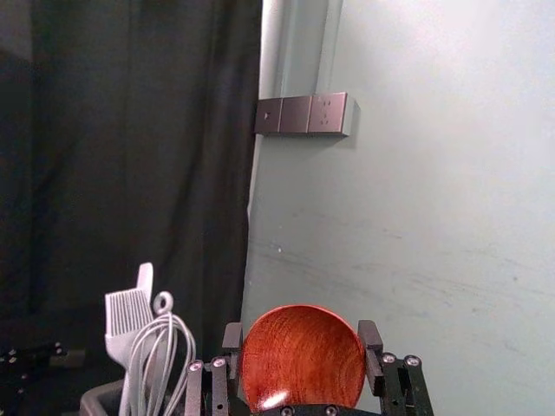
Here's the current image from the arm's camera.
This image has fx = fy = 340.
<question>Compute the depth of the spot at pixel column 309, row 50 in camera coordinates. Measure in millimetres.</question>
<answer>808</answer>
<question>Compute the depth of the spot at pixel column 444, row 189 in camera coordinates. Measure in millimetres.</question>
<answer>628</answer>
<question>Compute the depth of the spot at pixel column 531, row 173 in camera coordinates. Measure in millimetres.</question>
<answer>545</answer>
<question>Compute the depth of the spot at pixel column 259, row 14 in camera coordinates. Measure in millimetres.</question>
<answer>855</answer>
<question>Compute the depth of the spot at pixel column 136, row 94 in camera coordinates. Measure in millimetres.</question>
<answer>752</answer>
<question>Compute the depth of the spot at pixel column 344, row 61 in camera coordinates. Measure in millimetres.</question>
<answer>755</answer>
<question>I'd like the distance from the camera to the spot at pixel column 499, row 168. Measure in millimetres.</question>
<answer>572</answer>
